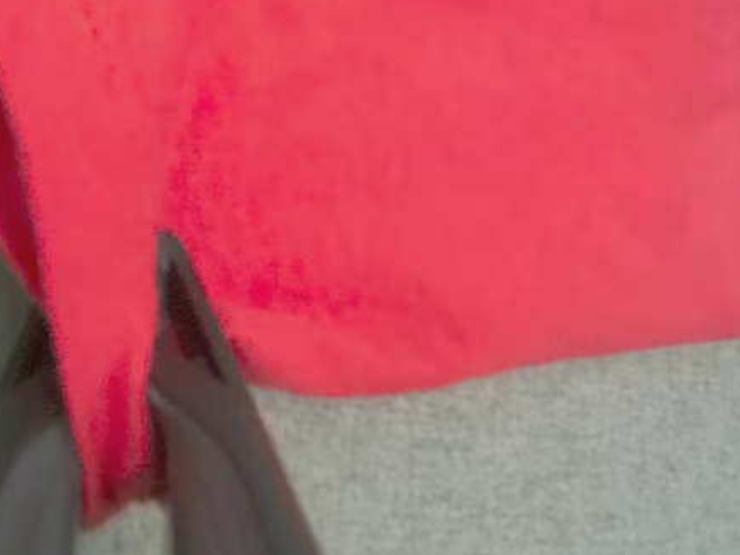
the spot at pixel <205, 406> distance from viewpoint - 78 millimeters
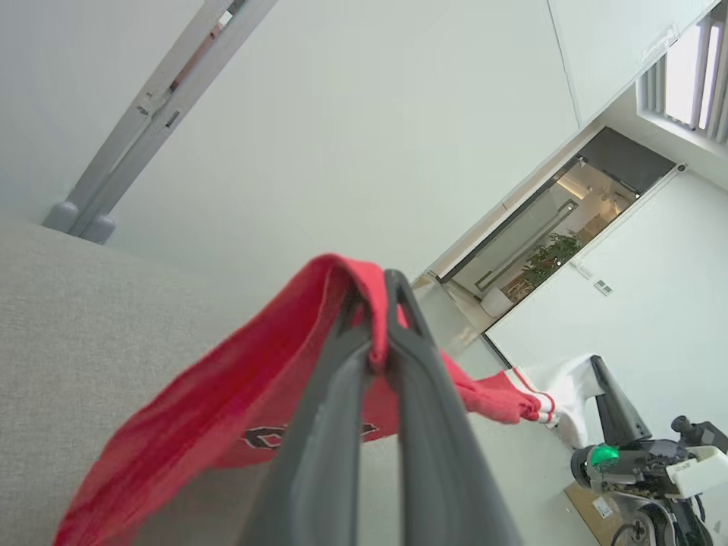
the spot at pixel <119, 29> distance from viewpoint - 543 millimeters
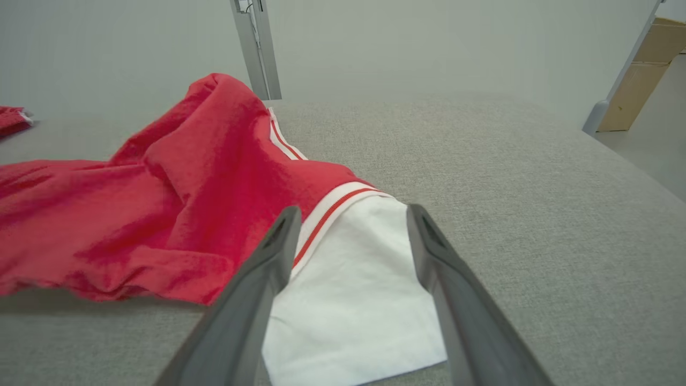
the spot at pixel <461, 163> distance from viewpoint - 272 millimeters
